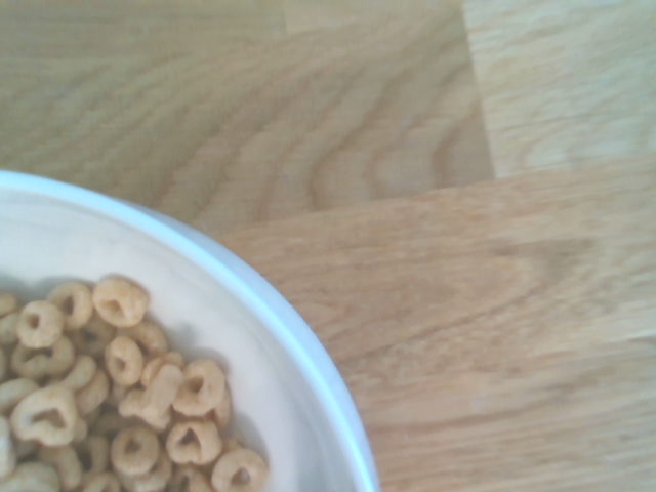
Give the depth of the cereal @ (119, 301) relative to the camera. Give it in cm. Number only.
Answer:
15.3
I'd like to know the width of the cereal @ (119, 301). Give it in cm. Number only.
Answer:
1.3
